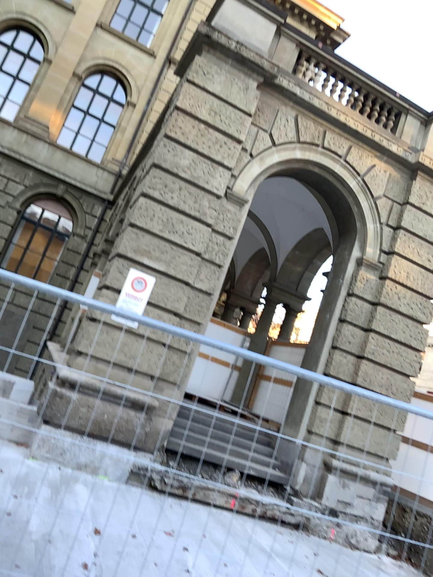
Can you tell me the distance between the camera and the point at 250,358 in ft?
7.41

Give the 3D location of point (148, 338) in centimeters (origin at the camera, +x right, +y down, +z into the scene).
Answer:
(-31, 26, 226)

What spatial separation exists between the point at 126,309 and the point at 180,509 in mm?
947

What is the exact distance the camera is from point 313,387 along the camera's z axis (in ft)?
7.64

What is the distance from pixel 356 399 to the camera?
7.68ft

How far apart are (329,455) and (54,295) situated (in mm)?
1488

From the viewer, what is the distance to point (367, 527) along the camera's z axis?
2.25m

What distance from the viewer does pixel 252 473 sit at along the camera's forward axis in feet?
7.32

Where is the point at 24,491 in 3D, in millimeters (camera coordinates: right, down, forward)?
(-824, 902, 2082)

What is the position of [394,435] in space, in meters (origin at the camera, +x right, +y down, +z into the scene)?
(0.88, 0.75, 2.37)

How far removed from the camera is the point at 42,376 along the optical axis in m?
2.17

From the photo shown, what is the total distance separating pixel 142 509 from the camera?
2174 millimetres

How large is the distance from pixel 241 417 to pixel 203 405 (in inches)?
7.5

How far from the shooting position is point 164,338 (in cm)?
226

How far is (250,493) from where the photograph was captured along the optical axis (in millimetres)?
2201

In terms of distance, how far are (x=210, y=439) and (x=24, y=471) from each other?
810 mm
